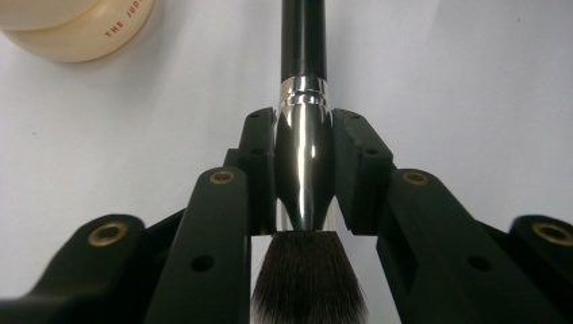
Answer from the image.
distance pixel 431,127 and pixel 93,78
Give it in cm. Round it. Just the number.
21
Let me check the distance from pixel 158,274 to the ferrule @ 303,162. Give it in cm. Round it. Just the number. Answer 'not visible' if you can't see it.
5
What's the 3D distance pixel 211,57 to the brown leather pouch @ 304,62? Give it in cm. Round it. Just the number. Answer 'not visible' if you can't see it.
not visible
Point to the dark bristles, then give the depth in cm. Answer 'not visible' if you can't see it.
304,277, 8 cm
